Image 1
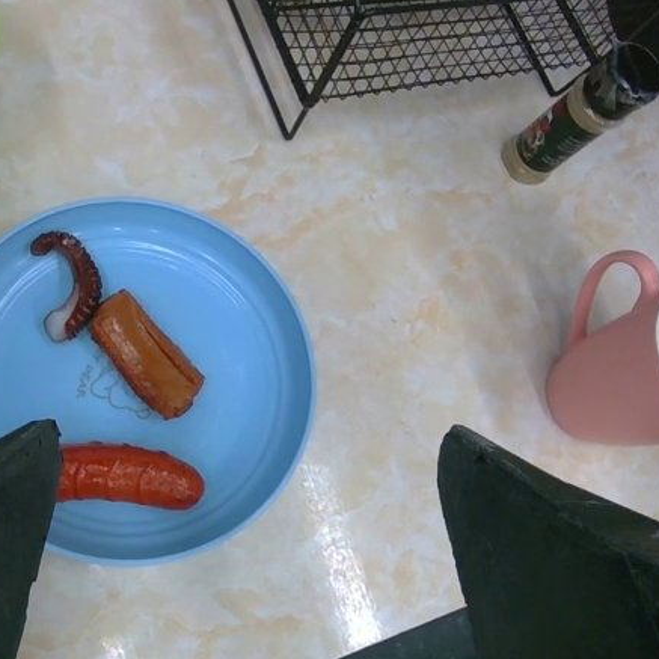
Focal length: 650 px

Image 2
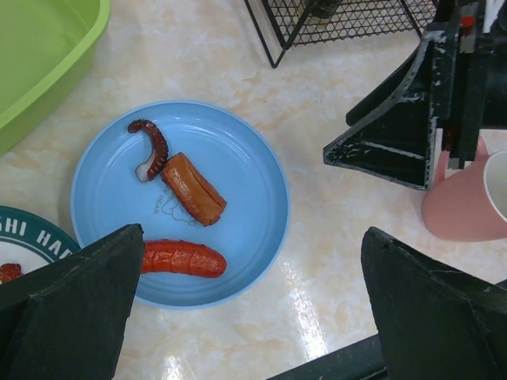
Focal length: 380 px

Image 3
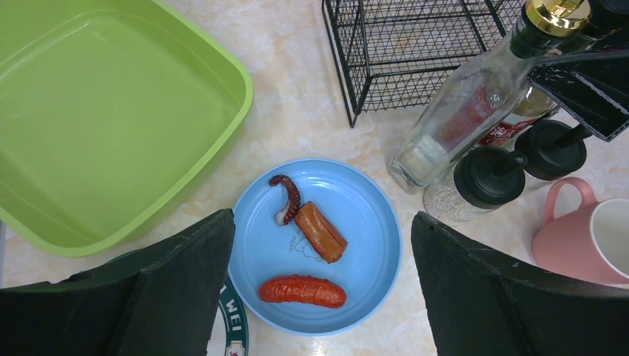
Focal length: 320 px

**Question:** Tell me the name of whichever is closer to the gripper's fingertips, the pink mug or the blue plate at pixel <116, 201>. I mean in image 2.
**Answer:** the blue plate

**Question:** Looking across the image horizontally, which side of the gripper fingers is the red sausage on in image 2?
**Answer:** left

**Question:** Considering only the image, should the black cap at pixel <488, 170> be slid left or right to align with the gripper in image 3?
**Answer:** left

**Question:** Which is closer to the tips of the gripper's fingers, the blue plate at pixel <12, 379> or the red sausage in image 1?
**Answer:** the red sausage

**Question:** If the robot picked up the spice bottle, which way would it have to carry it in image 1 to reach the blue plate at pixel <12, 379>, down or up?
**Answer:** down

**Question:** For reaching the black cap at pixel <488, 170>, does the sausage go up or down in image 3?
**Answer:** up

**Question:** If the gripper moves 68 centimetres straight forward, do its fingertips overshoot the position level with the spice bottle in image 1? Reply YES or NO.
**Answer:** YES

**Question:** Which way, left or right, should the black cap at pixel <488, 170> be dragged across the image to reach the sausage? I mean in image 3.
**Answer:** left

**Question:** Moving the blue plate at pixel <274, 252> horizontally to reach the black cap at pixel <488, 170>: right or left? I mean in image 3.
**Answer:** right

